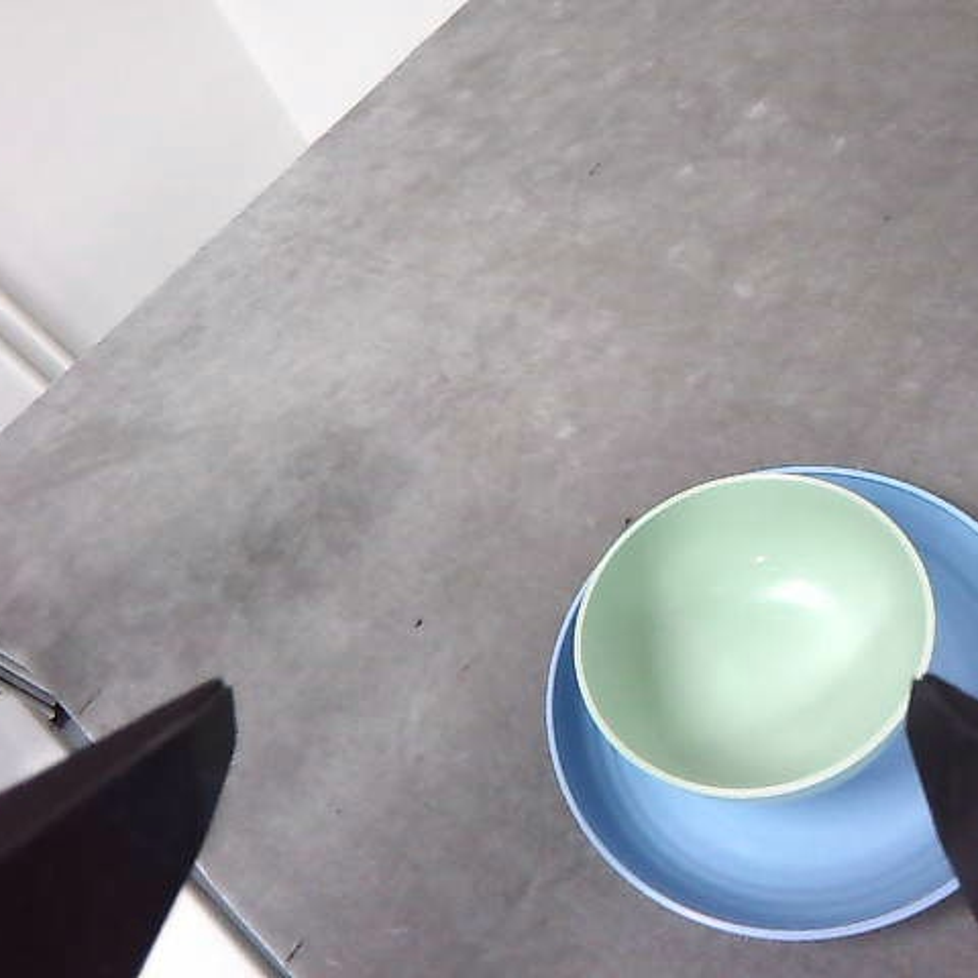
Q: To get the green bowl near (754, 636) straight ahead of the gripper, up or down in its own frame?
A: To aim directly at the green bowl near (754, 636), the end effector must shift, in its own frame, down.
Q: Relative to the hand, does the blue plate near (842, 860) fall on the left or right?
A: Compared with the jaws, the blue plate near (842, 860) is off to the right.
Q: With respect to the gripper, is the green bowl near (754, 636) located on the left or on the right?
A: The green bowl near (754, 636) is positioned to the gripper's right.
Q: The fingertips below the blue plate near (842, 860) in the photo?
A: No.
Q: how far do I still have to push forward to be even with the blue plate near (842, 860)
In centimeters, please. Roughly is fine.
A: Projected onto the approach axis, the distance from the fingertips to the blue plate near (842, 860) comes to 16cm.
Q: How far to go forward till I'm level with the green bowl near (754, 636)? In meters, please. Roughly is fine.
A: Along the tool axis, the green bowl near (754, 636) sits beyond the tool tip by 0.25m.
